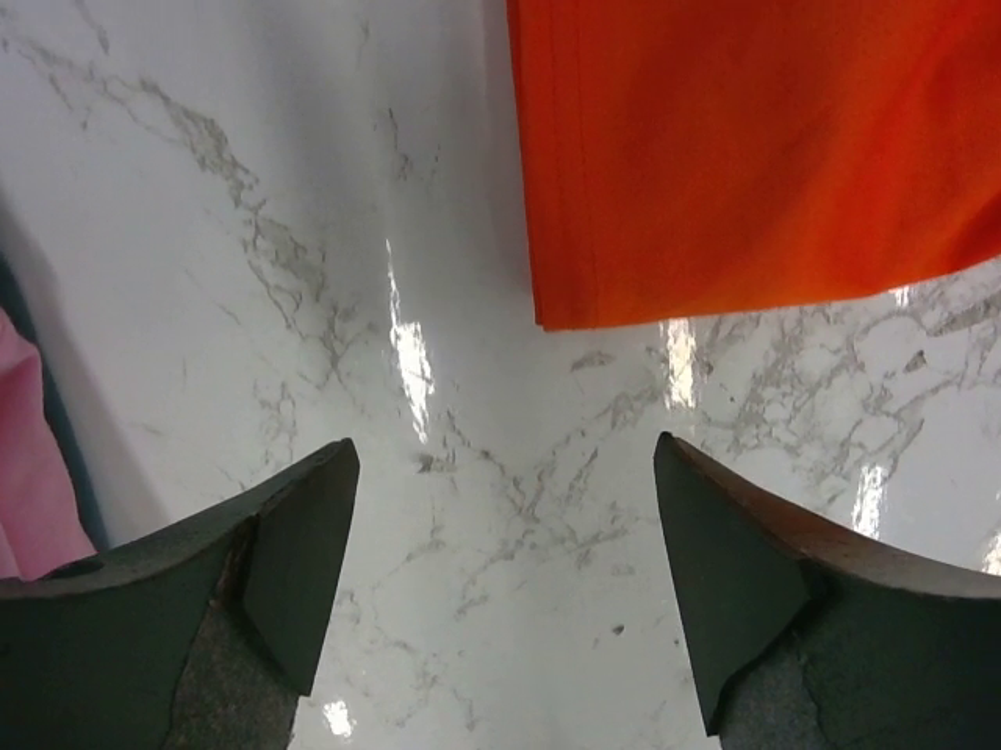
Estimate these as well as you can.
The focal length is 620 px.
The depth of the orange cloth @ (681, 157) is 145 mm.
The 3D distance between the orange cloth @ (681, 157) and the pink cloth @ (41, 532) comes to 202 mm.
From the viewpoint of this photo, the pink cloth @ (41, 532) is 173 mm away.
